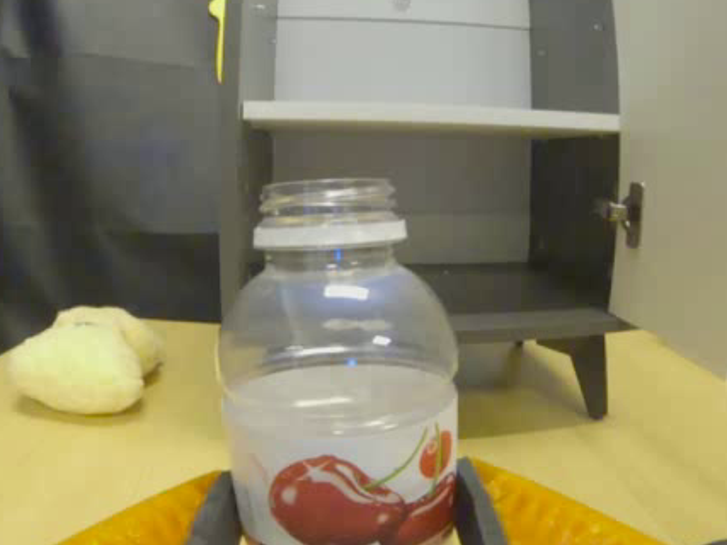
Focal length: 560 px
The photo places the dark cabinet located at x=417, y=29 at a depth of 27.6 inches.
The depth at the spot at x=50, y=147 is 41.5 inches.
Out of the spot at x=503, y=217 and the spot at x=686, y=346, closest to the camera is the spot at x=686, y=346.
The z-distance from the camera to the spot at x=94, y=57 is 40.8 inches.
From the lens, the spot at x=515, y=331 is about 19.0 inches away.
